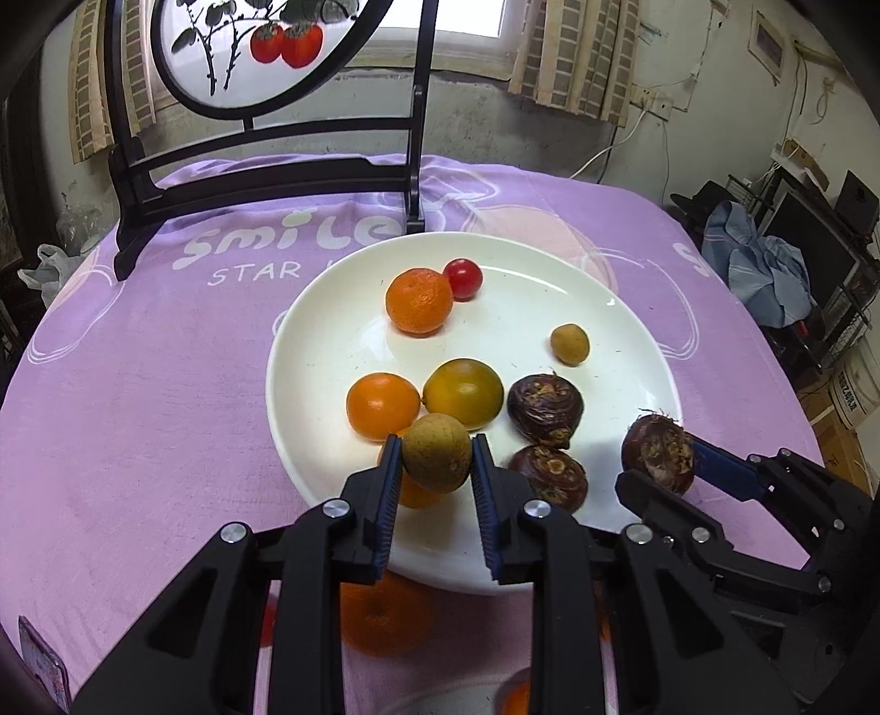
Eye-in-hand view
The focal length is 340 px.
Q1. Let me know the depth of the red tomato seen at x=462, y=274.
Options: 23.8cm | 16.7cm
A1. 23.8cm

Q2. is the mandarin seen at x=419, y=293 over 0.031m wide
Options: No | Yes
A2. Yes

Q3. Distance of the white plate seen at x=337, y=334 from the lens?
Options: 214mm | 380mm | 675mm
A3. 214mm

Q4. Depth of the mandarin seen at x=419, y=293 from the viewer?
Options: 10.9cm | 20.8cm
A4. 20.8cm

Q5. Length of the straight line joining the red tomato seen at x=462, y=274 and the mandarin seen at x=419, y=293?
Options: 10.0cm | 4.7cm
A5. 4.7cm

